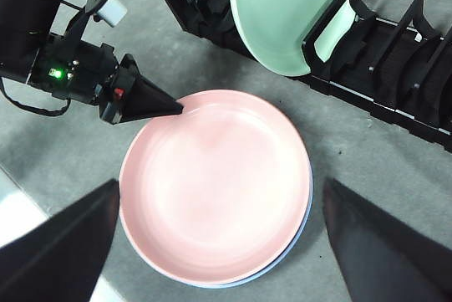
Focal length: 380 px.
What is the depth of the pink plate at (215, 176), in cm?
40.8
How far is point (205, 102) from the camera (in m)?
0.454
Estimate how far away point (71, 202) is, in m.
0.487
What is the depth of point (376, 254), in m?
0.087
